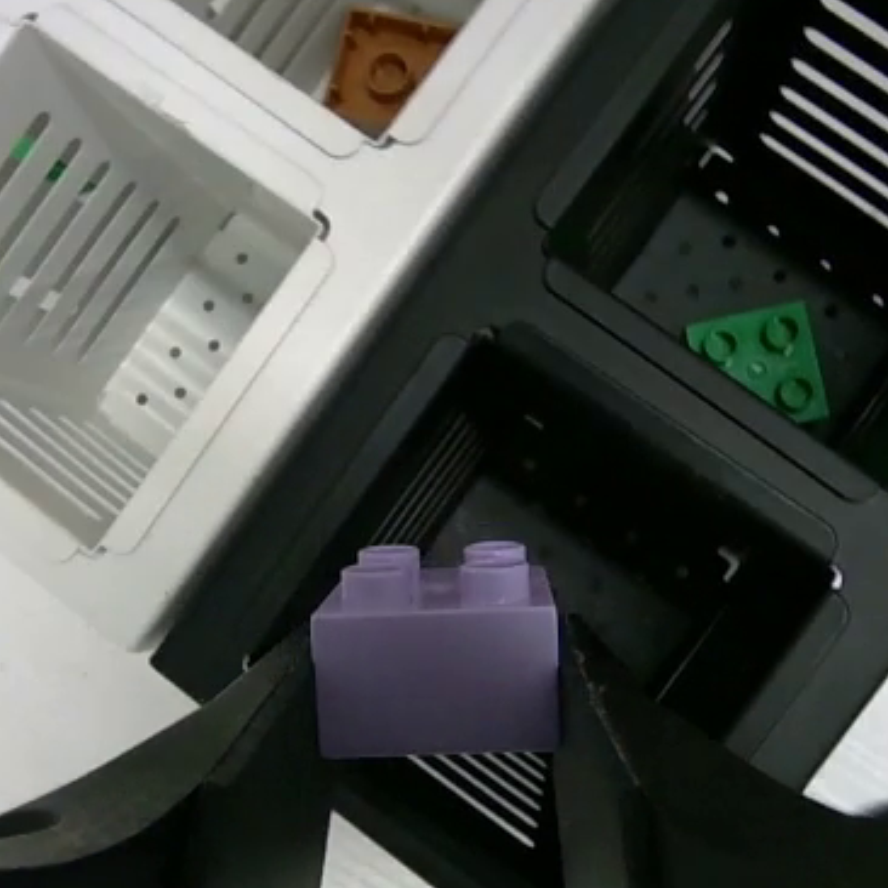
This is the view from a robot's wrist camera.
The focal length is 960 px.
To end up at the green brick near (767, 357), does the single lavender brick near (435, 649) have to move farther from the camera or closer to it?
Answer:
farther
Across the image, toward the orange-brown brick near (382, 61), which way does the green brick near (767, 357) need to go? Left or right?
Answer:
left
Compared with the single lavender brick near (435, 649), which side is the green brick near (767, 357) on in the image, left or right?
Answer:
right
